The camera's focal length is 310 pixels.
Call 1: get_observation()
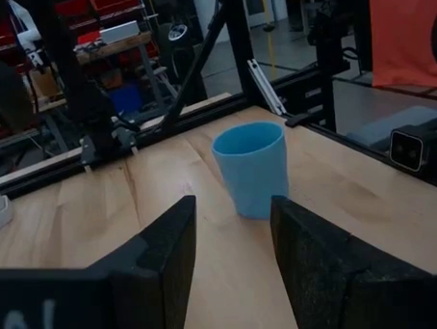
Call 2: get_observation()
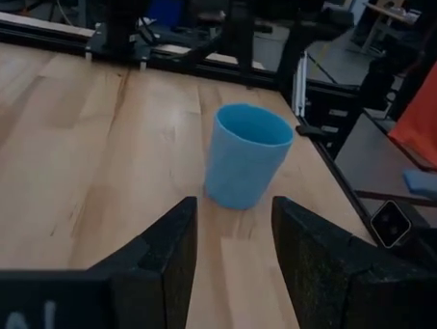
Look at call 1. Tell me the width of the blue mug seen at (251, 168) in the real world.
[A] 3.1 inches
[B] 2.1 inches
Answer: [A]
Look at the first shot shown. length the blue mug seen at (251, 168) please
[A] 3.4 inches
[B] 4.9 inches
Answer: [B]
